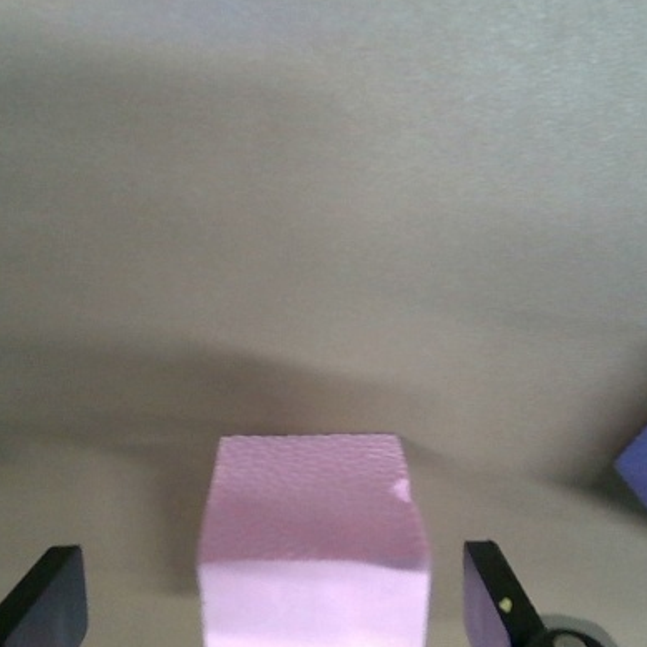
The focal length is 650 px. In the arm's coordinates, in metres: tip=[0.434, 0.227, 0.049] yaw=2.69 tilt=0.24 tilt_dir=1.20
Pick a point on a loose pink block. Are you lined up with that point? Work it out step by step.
Loose pink block: pixel (311, 582)
Spot straight below the gripper: (276, 532)
Offset right in the picture: about 0.009 m
Offset up in the picture: about -0.009 m
Picture right, in the arm's axes = (cos(yaw), sin(yaw)) = (cos(2.69), sin(2.69)) = (-0.900, 0.436)
Picture up, in the arm's axes = (-sin(yaw), cos(yaw)) = (-0.436, -0.900)
Move = offset right * picture right + offset up * picture up = 0.009 * (-0.900, 0.436) + (-0.009) * (-0.436, -0.900) = (-0.004, 0.012) m
Goal = tip + move = (0.434, 0.227) + (-0.004, 0.012) = (0.430, 0.239) m
Distance to move = sqrt((-0.004)^2 + 0.012^2) = 0.013 m
Lined up (within 0.02 m)? 0.013 < 0.02, so yes
